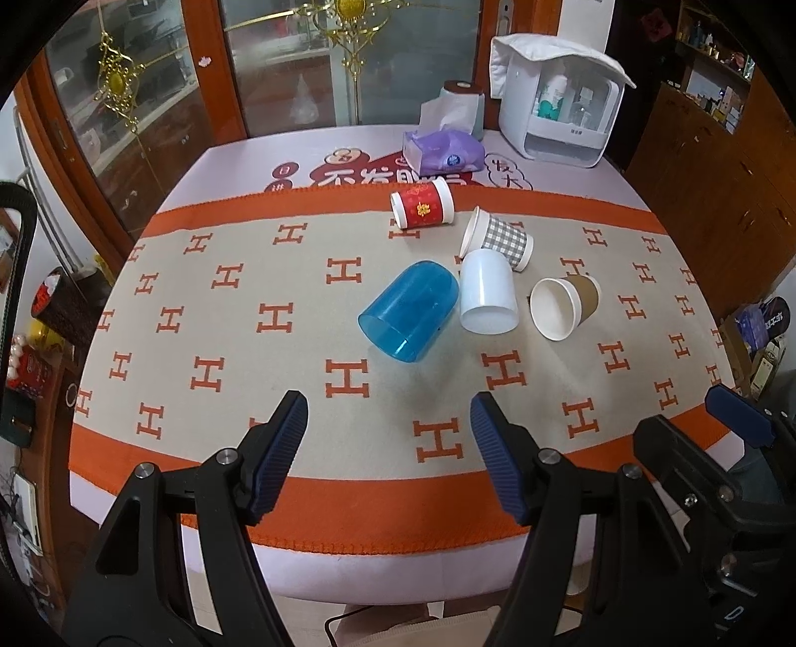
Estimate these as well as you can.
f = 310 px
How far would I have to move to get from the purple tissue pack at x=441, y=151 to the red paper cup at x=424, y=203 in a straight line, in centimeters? 17.9
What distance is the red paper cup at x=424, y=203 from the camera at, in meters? 0.405
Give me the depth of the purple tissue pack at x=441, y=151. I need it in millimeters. 501
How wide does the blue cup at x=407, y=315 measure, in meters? 0.075
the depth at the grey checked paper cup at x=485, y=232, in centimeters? 36.3
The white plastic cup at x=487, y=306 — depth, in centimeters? 31.3
